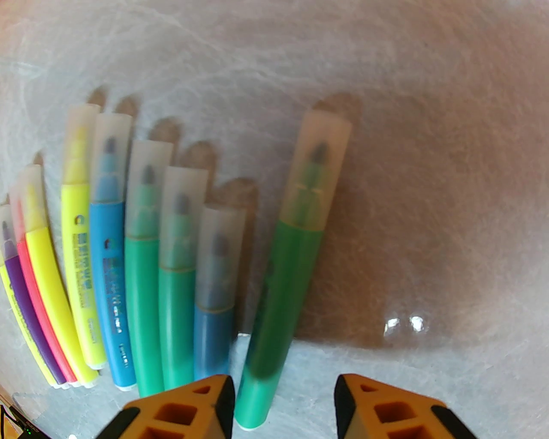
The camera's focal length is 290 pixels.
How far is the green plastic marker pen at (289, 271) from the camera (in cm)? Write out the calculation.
Real size ≈ 1.4 cm
Edge pixels: (268, 265), (310, 277)
Size in the image = √((310 − 268)² + (277 − 265)²) = 44 px
Distance = focal length × real size / size in the image = 290 × 1.4 / 44 = 9.2 cm
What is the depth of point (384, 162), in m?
0.09
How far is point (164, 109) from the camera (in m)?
0.10
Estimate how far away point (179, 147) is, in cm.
9.9
